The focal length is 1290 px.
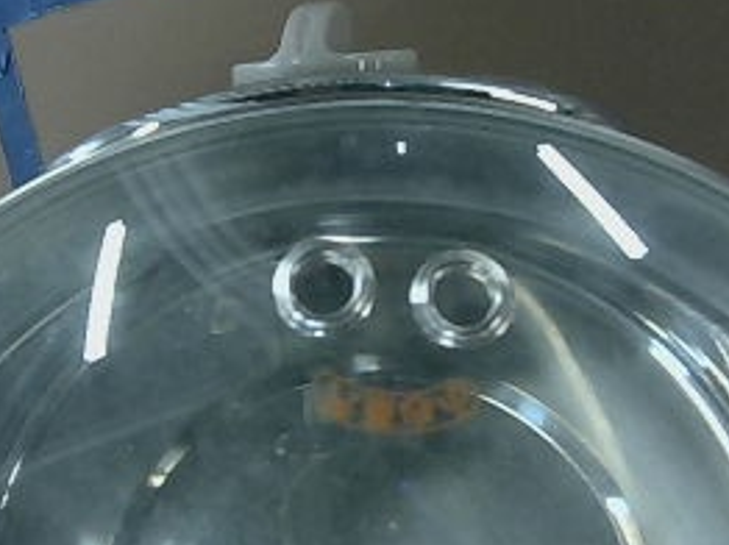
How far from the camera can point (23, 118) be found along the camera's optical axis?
0.350 m

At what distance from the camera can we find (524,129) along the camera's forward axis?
0.712ft

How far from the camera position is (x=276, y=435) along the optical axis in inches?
9.99

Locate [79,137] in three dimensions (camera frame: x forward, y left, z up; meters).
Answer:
(0.350, 0.079, 0.037)

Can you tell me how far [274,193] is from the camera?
22.6cm

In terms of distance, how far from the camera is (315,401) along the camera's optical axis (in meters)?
0.251

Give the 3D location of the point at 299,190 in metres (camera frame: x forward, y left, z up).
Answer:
(0.226, 0.012, 0.015)

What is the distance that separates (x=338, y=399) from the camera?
251mm

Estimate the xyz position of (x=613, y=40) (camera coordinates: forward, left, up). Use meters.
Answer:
(0.345, -0.066, 0.062)

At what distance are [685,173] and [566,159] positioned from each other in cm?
2.0

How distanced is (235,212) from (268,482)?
59 mm

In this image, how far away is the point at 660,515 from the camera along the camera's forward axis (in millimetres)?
250

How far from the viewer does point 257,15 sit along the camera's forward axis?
1.139 ft

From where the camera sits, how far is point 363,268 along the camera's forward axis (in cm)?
23.7

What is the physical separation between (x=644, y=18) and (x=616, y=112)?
26mm
